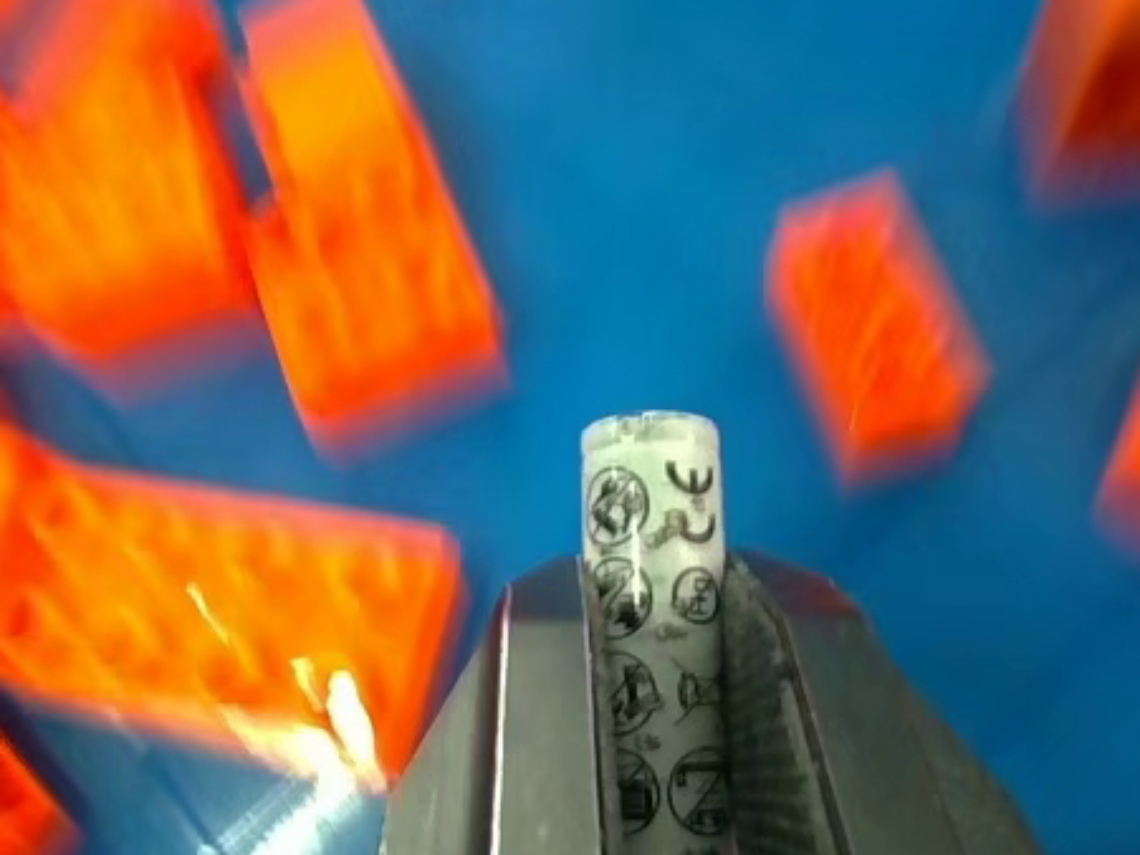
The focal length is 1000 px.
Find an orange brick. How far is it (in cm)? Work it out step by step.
Location: (860, 297)
Edges: (795, 360), (951, 294)
Size in the image = sqrt((951 - 795)^2 + (360 - 294)^2) = 169 px
True size: about 2.3 cm
Depth = focal length * true size / size in the image = 1000 * 2.3 / 169 = 13.6 cm
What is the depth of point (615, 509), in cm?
9.7
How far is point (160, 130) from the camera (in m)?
0.161
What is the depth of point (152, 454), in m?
0.154
